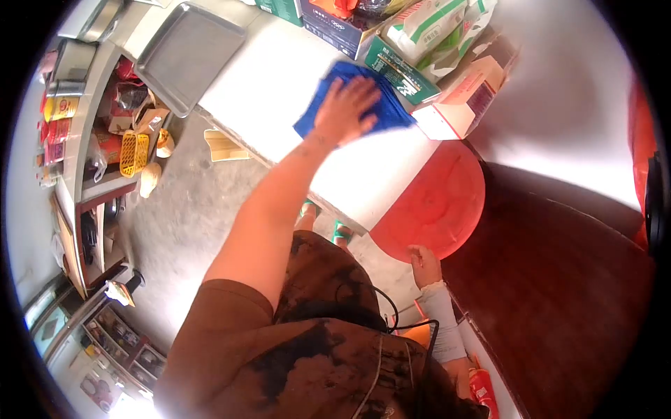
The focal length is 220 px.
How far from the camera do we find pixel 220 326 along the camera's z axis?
0.456 feet

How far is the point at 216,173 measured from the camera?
115.2 cm

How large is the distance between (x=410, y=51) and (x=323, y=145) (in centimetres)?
25.1

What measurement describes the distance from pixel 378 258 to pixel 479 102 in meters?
1.133

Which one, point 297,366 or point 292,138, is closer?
point 297,366

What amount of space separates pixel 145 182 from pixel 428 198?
5.497 feet

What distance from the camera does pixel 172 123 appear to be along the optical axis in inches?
39.92

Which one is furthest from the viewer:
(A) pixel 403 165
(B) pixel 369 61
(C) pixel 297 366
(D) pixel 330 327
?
(A) pixel 403 165

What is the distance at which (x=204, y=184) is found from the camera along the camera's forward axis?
1.171 metres

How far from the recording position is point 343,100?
0.431 m

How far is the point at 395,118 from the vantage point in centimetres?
45.9

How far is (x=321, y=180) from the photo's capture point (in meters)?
0.498

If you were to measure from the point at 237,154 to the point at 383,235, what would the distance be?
0.911 m

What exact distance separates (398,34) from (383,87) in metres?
0.166

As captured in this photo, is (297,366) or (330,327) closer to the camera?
(297,366)

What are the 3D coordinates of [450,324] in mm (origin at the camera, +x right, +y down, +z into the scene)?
(260, 265, 379)

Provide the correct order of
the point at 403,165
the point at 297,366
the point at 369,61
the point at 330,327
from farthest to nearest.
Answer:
the point at 403,165 > the point at 369,61 > the point at 330,327 > the point at 297,366

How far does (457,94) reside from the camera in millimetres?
287

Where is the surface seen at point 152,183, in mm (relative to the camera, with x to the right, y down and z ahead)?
(-1218, -159, 1045)

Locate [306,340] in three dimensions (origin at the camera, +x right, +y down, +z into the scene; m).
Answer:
(-0.030, 0.143, 0.196)

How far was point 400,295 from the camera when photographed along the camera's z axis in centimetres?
135.5

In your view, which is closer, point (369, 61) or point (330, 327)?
point (330, 327)

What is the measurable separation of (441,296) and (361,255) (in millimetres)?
933
